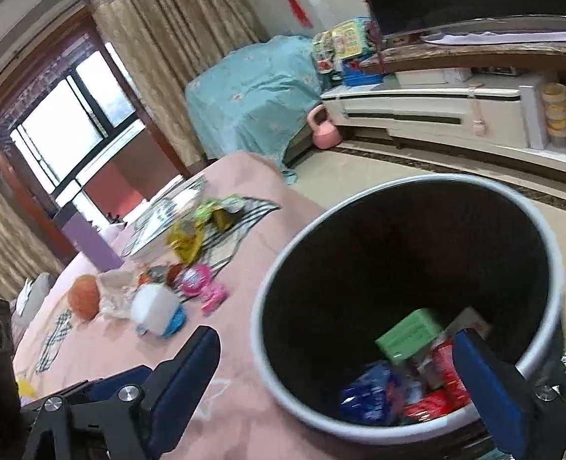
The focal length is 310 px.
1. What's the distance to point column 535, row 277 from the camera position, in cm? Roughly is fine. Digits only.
12
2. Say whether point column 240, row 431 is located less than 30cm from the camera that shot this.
yes
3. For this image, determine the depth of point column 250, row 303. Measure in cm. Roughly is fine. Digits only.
24
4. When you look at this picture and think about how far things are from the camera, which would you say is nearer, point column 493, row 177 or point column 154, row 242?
point column 154, row 242
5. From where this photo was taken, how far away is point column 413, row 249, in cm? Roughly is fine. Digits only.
24
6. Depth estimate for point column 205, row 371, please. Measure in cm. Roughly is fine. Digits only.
10
